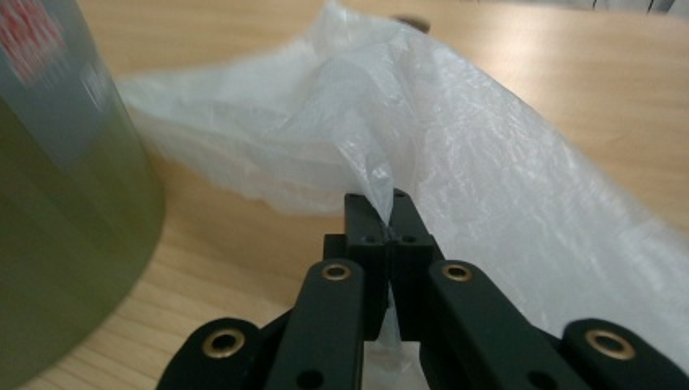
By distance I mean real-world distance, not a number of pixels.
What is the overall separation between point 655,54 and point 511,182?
0.724ft

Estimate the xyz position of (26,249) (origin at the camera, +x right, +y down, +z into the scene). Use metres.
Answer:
(-0.108, 0.019, 0.120)

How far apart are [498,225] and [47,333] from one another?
20.0 centimetres

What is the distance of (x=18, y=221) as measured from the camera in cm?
11.5

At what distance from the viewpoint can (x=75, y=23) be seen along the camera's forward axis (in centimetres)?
12.8

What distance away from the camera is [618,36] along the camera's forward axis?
309 mm

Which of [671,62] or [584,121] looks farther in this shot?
[671,62]

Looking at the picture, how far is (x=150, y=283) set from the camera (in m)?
0.174

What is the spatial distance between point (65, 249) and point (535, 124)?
23.8cm

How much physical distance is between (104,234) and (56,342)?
4.8 cm

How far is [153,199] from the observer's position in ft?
0.615

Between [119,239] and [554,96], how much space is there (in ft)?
0.939

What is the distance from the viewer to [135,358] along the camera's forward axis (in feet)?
0.492

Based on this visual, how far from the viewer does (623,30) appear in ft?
1.036

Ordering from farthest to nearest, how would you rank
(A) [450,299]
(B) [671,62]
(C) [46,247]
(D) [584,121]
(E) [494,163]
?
1. (B) [671,62]
2. (D) [584,121]
3. (E) [494,163]
4. (C) [46,247]
5. (A) [450,299]

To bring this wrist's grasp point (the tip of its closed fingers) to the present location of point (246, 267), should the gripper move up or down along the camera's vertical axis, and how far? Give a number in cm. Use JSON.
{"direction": "down", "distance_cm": 3.0}

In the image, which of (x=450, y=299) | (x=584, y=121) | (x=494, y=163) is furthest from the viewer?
(x=584, y=121)

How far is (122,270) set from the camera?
0.537 ft

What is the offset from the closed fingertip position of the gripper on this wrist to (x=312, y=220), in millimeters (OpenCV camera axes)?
(-26, 8, 83)

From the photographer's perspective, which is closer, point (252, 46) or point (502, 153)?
point (502, 153)

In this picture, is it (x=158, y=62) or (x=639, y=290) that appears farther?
(x=158, y=62)

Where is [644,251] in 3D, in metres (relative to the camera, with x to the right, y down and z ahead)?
(0.136, 0.026, 0.159)

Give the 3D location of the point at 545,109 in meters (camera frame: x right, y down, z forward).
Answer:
(0.140, -0.059, 0.243)

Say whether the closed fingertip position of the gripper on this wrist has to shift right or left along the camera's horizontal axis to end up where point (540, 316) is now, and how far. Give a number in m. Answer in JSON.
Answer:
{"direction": "right", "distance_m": 0.067}

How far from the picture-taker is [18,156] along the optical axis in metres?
0.108

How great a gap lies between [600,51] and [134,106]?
1.181 feet

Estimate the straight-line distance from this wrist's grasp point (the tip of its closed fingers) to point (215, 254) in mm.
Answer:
107
